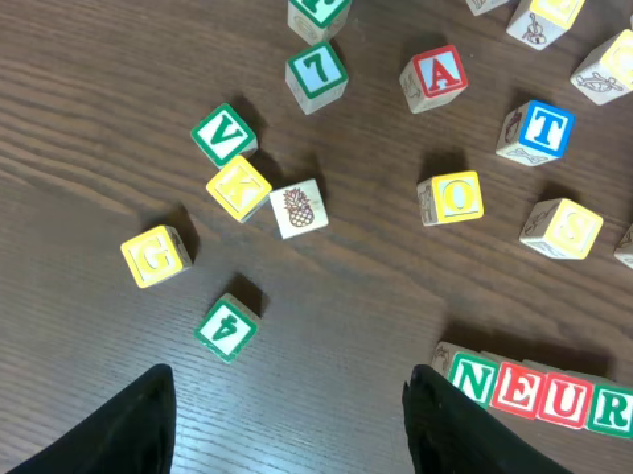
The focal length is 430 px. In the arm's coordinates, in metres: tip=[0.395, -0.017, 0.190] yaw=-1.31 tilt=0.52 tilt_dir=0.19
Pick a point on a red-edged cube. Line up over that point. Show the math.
Red-edged cube: pixel (435, 81)
Spot straight below the gripper: (273, 304)
Error right in the image ~ 0.100 m
Error up in the image ~ 0.143 m
Image right, in the arm's axes = (cos(yaw), sin(yaw)) = (cos(-1.31), sin(-1.31)) = (0.258, -0.966)
Image up, in the arm's axes = (-sin(yaw), cos(yaw)) = (0.966, 0.258)
Move = error right * image right + error up * image up = 0.100 * (0.258, -0.966) + 0.143 * (0.966, 0.258) = (0.164, -0.060) m
New position = tip + move = (0.395, -0.017) + (0.164, -0.060) = (0.559, -0.077) m
Distance to move = sqrt(0.164**2 + (-0.060)**2) = 0.175 m
Lined up already (within 0.02 m)? 0.175 >= 0.02, so no
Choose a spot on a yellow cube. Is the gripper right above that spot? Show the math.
Yellow cube: pixel (238, 186)
Spot straight below the gripper: (273, 304)
Error right in the image ~ -0.023 m
Error up in the image ~ 0.074 m
Image right, in the arm's axes = (cos(yaw), sin(yaw)) = (cos(-1.31), sin(-1.31)) = (0.258, -0.966)
Image up, in the arm's axes = (-sin(yaw), cos(yaw)) = (0.966, 0.258)
Move = error right * image right + error up * image up = -0.023 * (0.258, -0.966) + 0.074 * (0.966, 0.258) = (0.066, 0.041) m
New position = tip + move = (0.395, -0.017) + (0.066, 0.041) = (0.461, 0.024) m
Distance to move = sqrt(0.066**2 + 0.041**2) = 0.078 m
Lined up (within 0.02 m)? 0.078 >= 0.02, so no
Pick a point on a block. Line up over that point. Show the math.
Block: pixel (620, 64)
Spot straight below the gripper: (273, 304)
Error right in the image ~ 0.220 m
Error up in the image ~ 0.157 m
Image right, in the arm's axes = (cos(yaw), sin(yaw)) = (cos(-1.31), sin(-1.31)) = (0.258, -0.966)
Image up, in the arm's axes = (-sin(yaw), cos(yaw)) = (0.966, 0.258)
Move = error right * image right + error up * image up = 0.220 * (0.258, -0.966) + 0.157 * (0.966, 0.258) = (0.208, -0.172) m
New position = tip + move = (0.395, -0.017) + (0.208, -0.172) = (0.603, -0.189) m
Distance to move = sqrt(0.208**2 + (-0.172)**2) = 0.270 m
Lined up already (within 0.02 m)? 0.270 >= 0.02, so no
